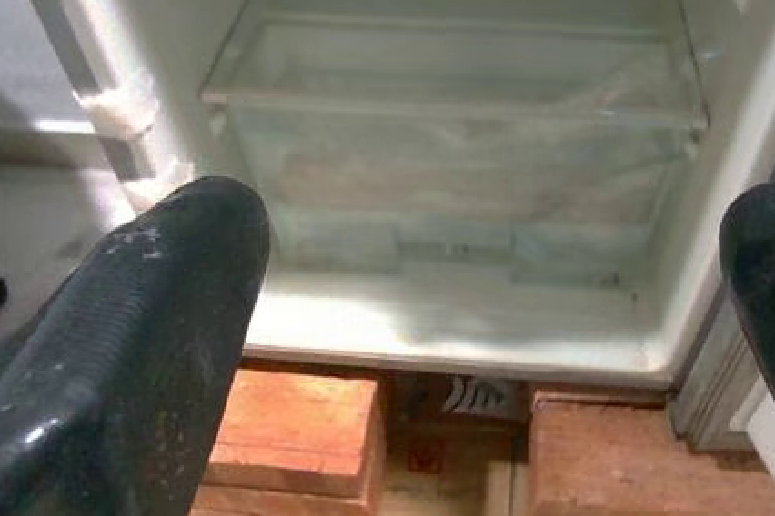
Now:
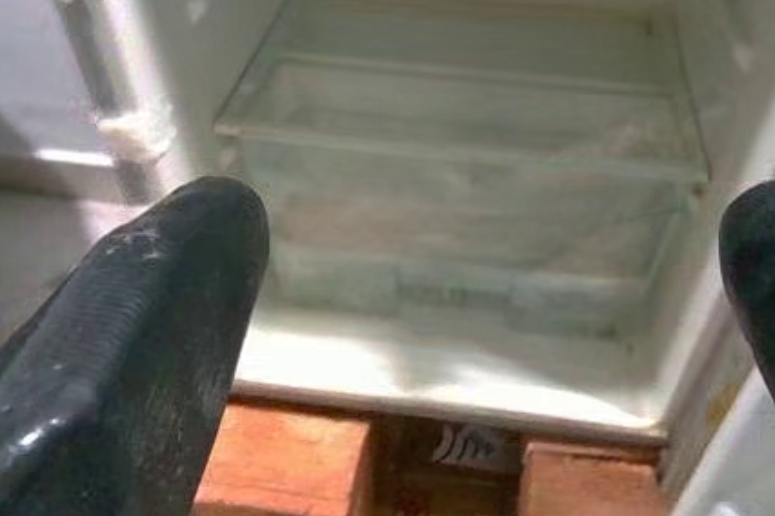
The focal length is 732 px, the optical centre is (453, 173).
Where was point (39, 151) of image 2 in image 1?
[35, 122]
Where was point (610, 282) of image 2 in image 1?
[611, 231]
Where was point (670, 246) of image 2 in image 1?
[671, 193]
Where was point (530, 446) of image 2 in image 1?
[537, 394]
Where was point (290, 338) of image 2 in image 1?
[293, 300]
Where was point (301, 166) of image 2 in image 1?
[292, 130]
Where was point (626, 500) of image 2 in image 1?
[634, 444]
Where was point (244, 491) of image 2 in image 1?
[259, 450]
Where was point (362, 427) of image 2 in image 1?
[370, 384]
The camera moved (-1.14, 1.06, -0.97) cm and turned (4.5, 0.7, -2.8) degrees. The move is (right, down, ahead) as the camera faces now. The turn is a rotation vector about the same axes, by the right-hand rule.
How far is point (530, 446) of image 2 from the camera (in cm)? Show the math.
Same point in image 1: (537, 394)
Lens distortion: small
Without the rotation = (537, 394) rotated by (-4.5, -0.7, 2.8) degrees = (518, 462)
Shift in y = 462 − 446 = 16 px
Pixels from centre = 462 − 173 = 289 px
Depth = (focal length × move down − pixels from centre × move ahead) / shift = (732 × 1.06 − 289 × (-0.97)) / 16 = (775.92 − (-280.33)) / 16 = 1056.25 / 16 = 66.0 cm
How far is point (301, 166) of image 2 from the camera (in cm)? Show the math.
Same point in image 1: (292, 130)
Lens distortion: small
Without the rotation = (292, 130) rotated by (-4.5, -0.7, 2.8) degrees = (284, 179)
Shift in x = 284 − 301 = -17 px
Pixels from centre = 284 − 453 = -169 px
Depth = (focal length × move right − pixels from centre × move ahead) / shift = (732 × (-1.14) − (-169) × (-0.97)) / (-17) = (-834.48 − 163.93) / (-17) = -998.41 / (-17) = 58.7 cm
